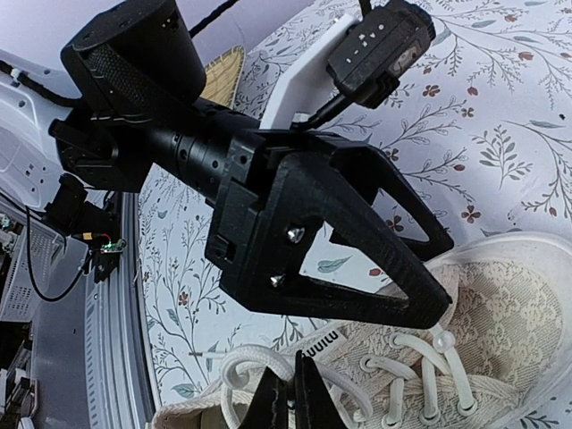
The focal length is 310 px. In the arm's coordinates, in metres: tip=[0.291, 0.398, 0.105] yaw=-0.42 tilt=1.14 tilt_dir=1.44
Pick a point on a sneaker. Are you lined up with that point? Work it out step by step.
Sneaker: pixel (370, 375)
Going straight down, the gripper lands at: (334, 373)
Error right in the picture: about 0.015 m
Error up in the picture: about -0.002 m
Picture right, in the arm's axes = (cos(yaw), sin(yaw)) = (cos(-0.42), sin(-0.42)) = (0.913, -0.408)
Picture up, in the arm's axes = (-sin(yaw), cos(yaw)) = (0.408, 0.913)
Move = error right * picture right + error up * picture up = 0.015 * (0.913, -0.408) + (-0.002) * (0.408, 0.913) = (0.013, -0.008) m
Goal = tip + move = (0.291, 0.398) + (0.013, -0.008) = (0.304, 0.390) m
Length of the move = sqrt(0.013^2 + (-0.008)^2) = 0.015 m
Lined up (within 0.02 m)? 0.015 < 0.02, so yes
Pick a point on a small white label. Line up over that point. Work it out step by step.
Small white label: pixel (332, 339)
Going straight down, the gripper lands at: (334, 373)
Error right in the picture: about -0.001 m
Error up in the picture: about 0.017 m
Picture right, in the arm's axes = (cos(yaw), sin(yaw)) = (cos(-0.42), sin(-0.42)) = (0.913, -0.408)
Picture up, in the arm's axes = (-sin(yaw), cos(yaw)) = (0.408, 0.913)
Move = error right * picture right + error up * picture up = -0.001 * (0.913, -0.408) + 0.017 * (0.408, 0.913) = (0.006, 0.016) m
Goal = tip + move = (0.291, 0.398) + (0.006, 0.016) = (0.297, 0.414) m
Length of the move = sqrt(0.006^2 + 0.016^2) = 0.017 m
Lined up before moving (within 0.02 m)? 0.017 < 0.02, so yes
